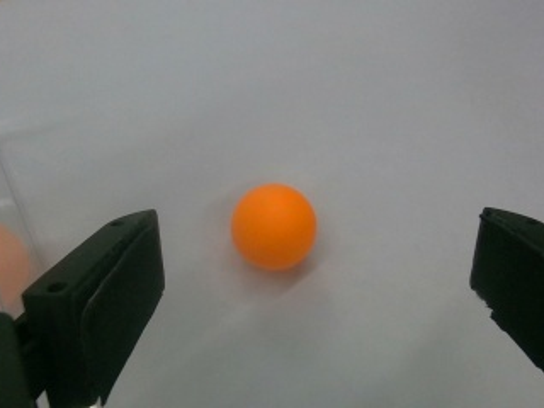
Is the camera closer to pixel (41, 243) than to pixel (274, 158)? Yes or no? Yes.
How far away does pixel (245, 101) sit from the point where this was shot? About 24.4 cm.
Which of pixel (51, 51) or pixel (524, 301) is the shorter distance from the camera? Pixel (524, 301).
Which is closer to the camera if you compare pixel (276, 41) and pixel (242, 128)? Pixel (242, 128).
